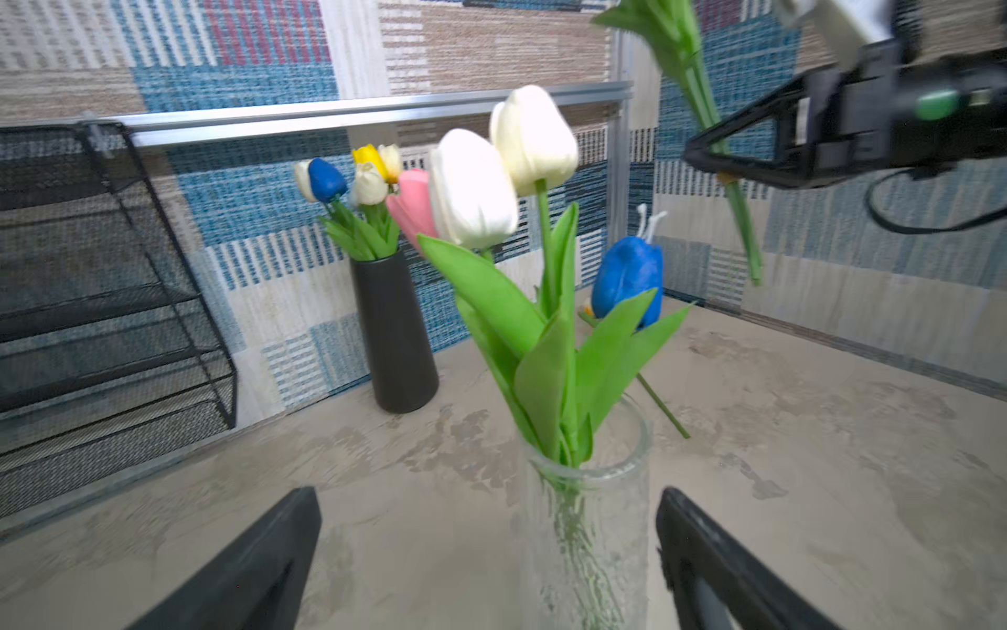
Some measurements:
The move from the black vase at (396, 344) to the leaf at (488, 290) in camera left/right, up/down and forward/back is 0.118 m right, 0.055 m up and 0.342 m back.
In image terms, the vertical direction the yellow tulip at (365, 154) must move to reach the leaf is down.
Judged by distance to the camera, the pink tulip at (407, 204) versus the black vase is closer.
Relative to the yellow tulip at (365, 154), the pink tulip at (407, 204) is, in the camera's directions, 0.102 m right, 0.119 m down and 0.250 m back.
